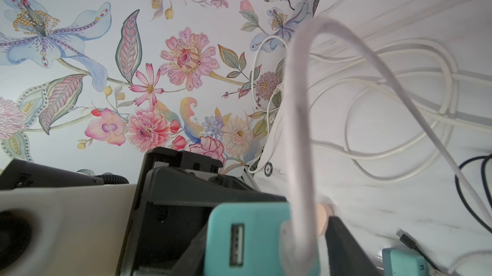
the charger at (252,251) fingertip range (millimetres)	27
